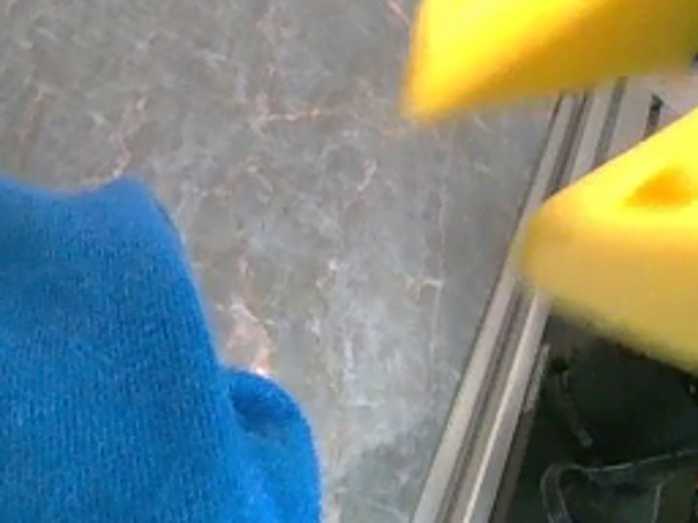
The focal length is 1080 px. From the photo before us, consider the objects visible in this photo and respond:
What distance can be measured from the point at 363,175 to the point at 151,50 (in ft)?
0.371

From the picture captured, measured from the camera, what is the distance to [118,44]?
446 millimetres

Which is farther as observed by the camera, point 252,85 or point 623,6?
point 252,85

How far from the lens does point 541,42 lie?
137mm

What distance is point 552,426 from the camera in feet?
1.518

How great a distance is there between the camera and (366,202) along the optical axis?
487 mm

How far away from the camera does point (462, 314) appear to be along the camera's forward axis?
0.484 meters

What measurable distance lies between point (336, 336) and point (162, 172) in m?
0.095

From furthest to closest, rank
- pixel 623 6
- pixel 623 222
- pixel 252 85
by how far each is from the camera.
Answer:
pixel 252 85 → pixel 623 6 → pixel 623 222

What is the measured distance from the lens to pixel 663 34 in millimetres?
157

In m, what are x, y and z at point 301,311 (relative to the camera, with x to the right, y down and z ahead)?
(-0.019, 0.020, 0.425)

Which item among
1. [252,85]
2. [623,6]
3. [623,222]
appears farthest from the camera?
[252,85]

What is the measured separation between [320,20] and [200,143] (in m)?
0.138

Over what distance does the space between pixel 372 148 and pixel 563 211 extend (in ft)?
1.308

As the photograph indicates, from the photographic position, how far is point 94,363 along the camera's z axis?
9.5 centimetres

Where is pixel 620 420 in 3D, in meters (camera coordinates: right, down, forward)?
(0.109, 0.064, 0.447)

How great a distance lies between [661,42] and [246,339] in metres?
0.262

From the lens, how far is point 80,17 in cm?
44.3

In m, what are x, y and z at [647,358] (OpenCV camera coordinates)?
(0.118, 0.038, 0.441)

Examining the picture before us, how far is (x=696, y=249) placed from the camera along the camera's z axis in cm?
11.3

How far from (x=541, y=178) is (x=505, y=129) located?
0.109 ft
